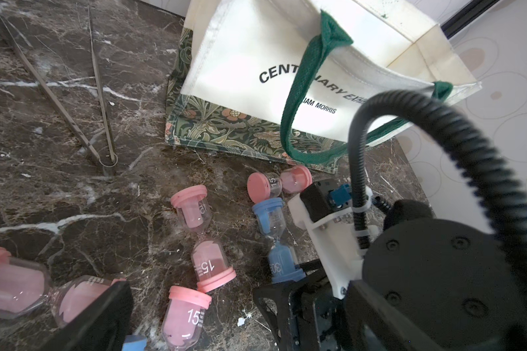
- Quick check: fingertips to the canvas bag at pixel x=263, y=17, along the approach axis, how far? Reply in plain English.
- 15.7 centimetres or so.
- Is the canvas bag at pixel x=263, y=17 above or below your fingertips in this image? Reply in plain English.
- In the image, the canvas bag at pixel x=263, y=17 is above the fingertips.
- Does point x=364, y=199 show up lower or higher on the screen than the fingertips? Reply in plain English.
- In the picture, point x=364, y=199 appears higher than the fingertips.
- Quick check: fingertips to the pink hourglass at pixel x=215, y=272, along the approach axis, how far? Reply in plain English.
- 9.6 centimetres or so.
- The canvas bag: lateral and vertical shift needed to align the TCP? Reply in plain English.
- 2.2 centimetres right and 10.9 centimetres up, then it's aligned.
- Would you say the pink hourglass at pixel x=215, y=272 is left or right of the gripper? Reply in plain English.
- The answer is left.
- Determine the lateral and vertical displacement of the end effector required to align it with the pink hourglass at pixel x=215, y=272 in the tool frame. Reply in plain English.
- The alignment correction needed for the pink hourglass at pixel x=215, y=272 in the end effector's frame is 2.3 centimetres left and 10.5 centimetres down.
